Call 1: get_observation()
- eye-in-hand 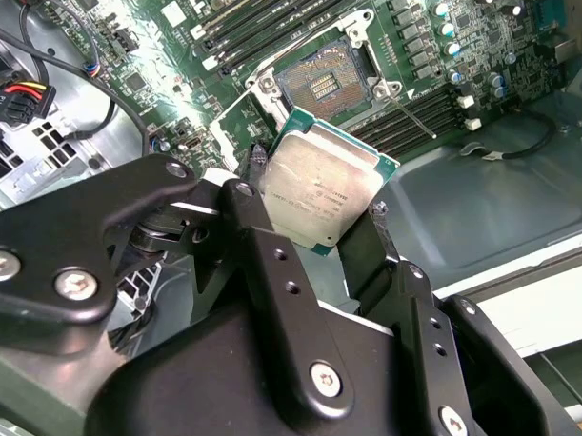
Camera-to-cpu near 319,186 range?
14.5cm
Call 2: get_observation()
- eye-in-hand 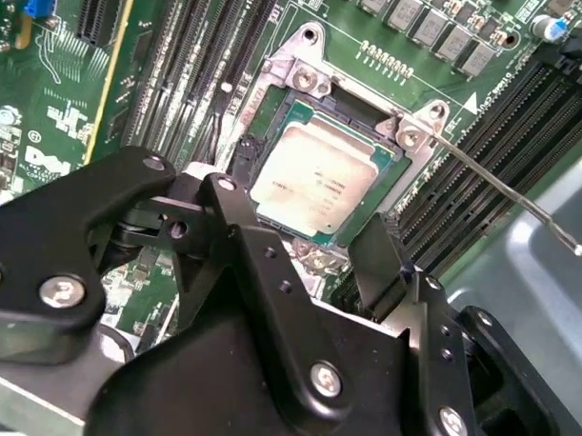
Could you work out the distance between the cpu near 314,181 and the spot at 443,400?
9.7cm
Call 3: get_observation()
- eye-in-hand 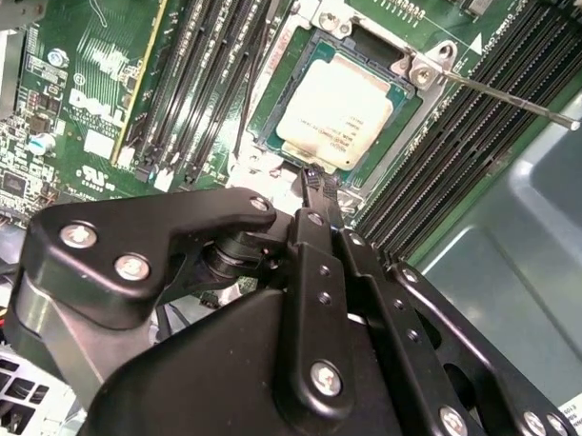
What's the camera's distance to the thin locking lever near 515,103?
11.9cm
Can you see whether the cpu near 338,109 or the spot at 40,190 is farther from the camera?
The spot at 40,190
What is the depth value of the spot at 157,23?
12.7cm
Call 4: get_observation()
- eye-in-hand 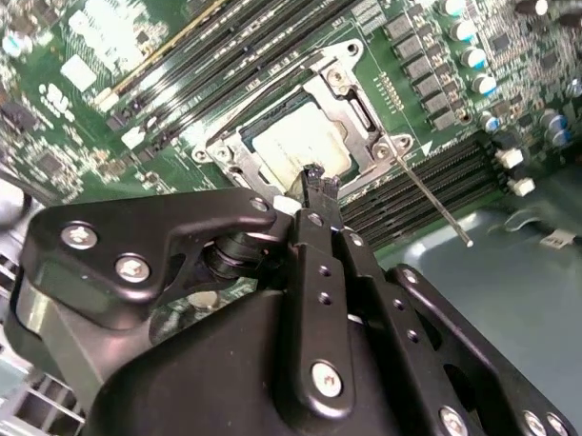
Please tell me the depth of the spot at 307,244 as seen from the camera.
10.9cm
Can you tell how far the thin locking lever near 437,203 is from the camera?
22.1cm
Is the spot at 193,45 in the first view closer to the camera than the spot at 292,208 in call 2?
No
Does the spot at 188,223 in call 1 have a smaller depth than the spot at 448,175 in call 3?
Yes
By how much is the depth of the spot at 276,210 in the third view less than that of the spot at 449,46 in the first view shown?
13.0cm
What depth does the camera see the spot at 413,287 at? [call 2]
11.6cm
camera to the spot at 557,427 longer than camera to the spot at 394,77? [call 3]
No
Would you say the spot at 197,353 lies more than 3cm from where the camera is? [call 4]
Yes
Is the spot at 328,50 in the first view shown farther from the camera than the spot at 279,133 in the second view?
Yes
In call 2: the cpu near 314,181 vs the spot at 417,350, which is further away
The cpu near 314,181
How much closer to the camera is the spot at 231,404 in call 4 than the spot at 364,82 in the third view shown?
10.0cm
